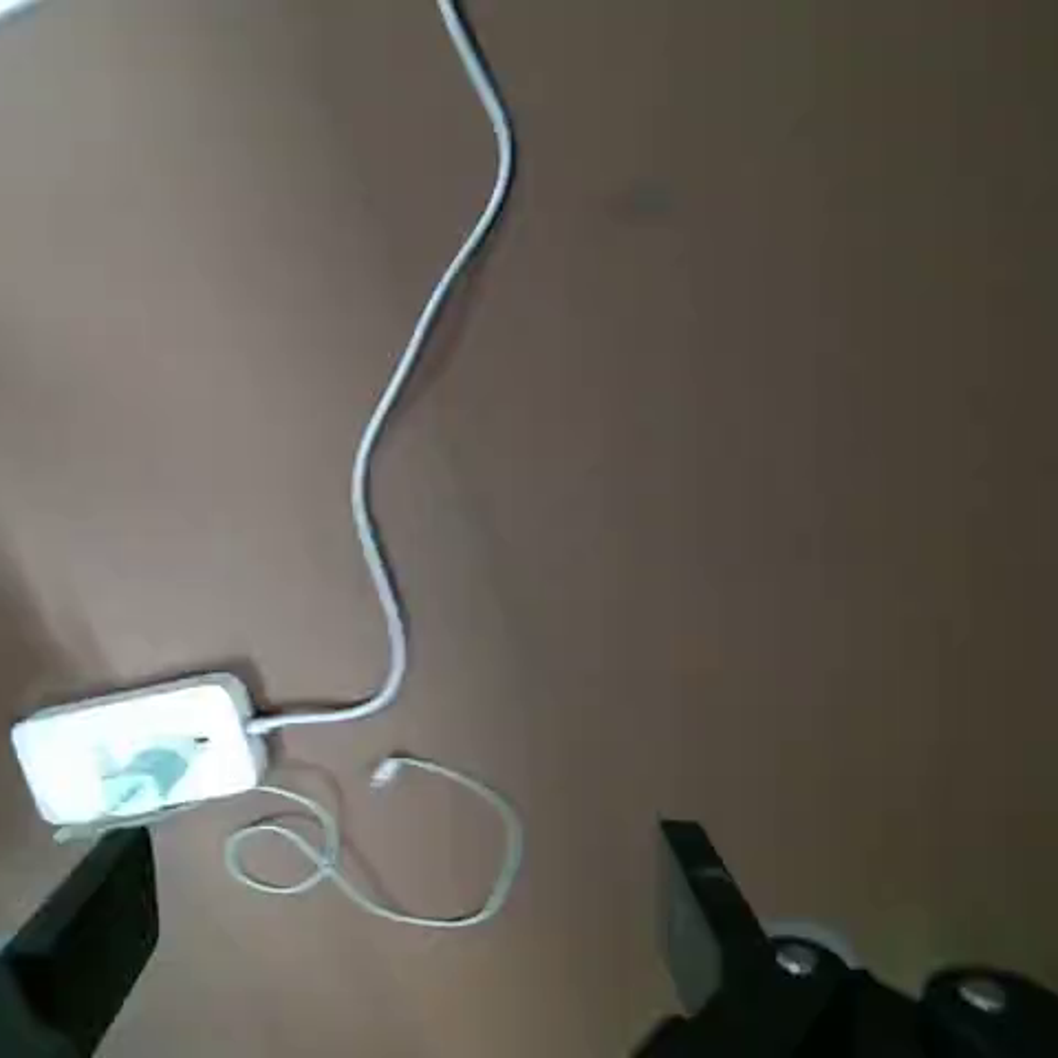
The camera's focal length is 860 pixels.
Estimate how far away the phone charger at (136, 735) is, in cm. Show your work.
Physical span ≈ 9.7 cm
Edges: (126, 690), (154, 813)
Apparent span = √((154 - 126)² + (813 - 690)²) = 126 px
Distance = focal length · physical span / apparent span = 860 · 9.7 / 126 = 66.2 cm
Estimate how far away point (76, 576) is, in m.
0.644
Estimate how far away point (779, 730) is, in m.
0.615
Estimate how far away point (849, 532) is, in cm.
57.9
